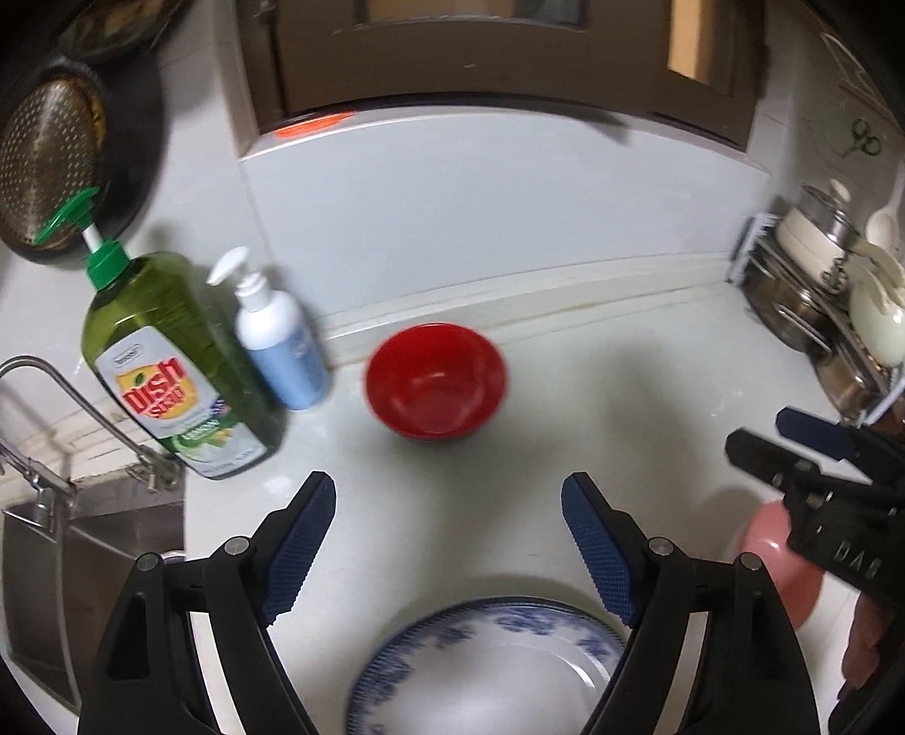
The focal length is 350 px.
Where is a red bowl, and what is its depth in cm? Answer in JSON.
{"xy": [435, 381], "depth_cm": 32.8}
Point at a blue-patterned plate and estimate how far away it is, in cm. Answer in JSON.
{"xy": [501, 664], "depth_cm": 18.8}
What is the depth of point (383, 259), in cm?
30.3
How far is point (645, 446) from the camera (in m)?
0.298
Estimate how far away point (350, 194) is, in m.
0.244
